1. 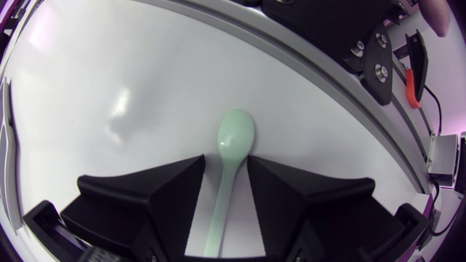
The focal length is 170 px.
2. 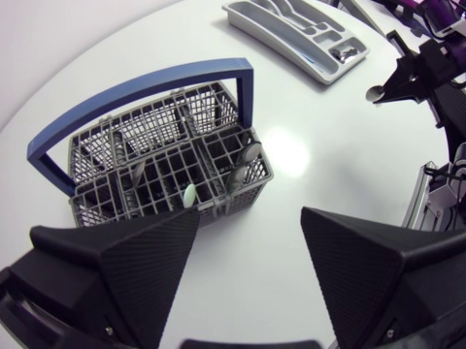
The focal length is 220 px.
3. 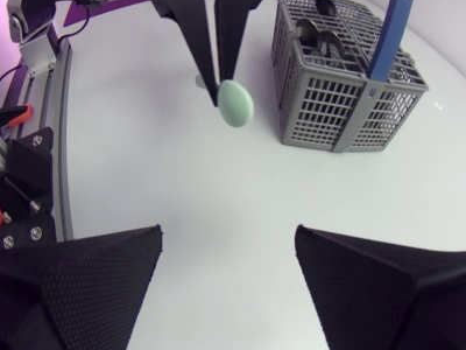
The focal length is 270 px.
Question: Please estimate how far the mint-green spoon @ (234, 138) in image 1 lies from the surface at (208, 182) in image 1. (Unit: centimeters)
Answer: 3.7

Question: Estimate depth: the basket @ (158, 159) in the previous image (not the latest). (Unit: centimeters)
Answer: 22.3

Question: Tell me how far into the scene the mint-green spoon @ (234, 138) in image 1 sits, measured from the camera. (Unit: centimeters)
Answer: 11.2

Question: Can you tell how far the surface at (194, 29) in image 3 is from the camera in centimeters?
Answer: 13.4

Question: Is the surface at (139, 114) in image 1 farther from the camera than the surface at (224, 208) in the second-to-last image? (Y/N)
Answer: N

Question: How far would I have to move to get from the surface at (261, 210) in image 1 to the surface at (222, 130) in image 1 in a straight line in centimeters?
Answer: 5.9

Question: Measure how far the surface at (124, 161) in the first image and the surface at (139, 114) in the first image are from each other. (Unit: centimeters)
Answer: 4.1

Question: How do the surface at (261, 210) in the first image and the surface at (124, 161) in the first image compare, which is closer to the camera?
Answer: surface at (261, 210) in the first image

